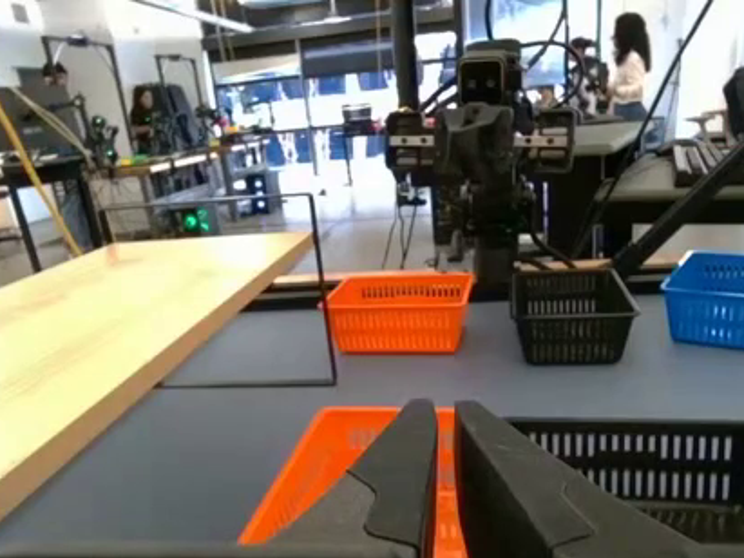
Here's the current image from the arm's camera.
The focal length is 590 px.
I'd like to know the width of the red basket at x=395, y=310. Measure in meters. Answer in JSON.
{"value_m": 0.142}

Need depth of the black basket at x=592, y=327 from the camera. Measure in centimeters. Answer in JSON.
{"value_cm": 53.7}

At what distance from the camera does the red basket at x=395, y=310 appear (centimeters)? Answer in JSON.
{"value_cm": 60.6}

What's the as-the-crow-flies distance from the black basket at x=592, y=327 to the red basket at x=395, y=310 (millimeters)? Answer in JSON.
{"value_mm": 193}

